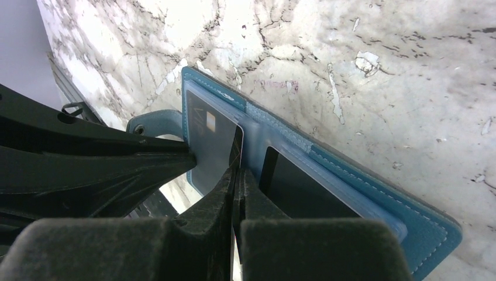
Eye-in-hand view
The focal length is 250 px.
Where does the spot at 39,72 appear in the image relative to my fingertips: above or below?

above

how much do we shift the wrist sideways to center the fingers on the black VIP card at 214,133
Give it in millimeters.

15 to the left

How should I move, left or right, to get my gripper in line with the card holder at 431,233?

right

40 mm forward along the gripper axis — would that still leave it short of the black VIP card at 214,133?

no

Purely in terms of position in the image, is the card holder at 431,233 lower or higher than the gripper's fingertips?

lower

